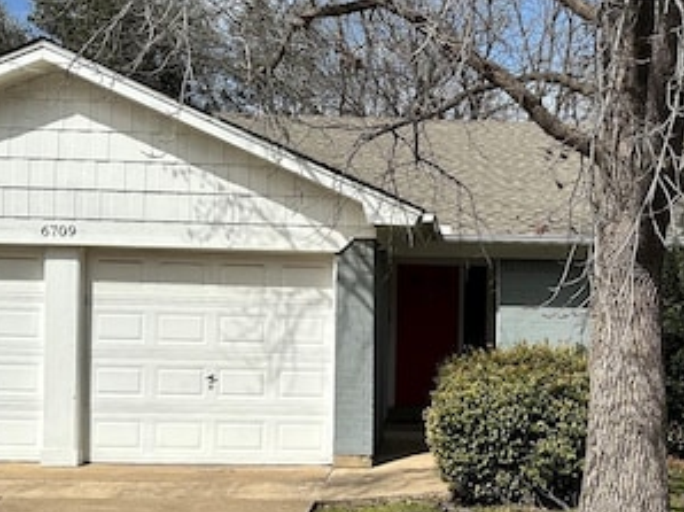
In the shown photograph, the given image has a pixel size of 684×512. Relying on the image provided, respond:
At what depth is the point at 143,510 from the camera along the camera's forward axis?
8432mm

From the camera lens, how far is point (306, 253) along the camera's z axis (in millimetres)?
10513

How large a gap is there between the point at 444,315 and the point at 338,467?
440 centimetres

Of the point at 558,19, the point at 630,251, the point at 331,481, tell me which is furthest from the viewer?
the point at 331,481

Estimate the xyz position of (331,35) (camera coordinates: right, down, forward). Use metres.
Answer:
(-0.06, -1.88, 8.25)

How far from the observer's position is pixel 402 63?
7.41 m

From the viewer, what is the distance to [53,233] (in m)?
10.7

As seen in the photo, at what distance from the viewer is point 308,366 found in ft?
34.8

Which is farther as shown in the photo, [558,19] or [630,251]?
[558,19]

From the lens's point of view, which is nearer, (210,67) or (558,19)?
(558,19)

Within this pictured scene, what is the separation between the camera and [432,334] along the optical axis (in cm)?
1418

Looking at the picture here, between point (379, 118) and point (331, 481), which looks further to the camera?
point (379, 118)

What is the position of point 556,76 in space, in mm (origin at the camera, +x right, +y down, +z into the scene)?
(1417, -1178, 6073)

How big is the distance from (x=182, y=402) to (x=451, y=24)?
20.7 ft

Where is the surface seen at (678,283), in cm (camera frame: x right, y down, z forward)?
(385, 30, 1020)

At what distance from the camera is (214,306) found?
1078cm

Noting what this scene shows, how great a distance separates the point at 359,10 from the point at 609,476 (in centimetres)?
354

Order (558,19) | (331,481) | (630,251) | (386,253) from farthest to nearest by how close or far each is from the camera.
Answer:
(386,253) > (331,481) > (558,19) > (630,251)

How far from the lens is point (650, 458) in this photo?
5631 millimetres

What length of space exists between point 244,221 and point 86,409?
9.13ft

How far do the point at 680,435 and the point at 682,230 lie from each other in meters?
2.46

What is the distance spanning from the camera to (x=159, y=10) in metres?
7.26

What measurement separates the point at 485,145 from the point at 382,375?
4.56 metres
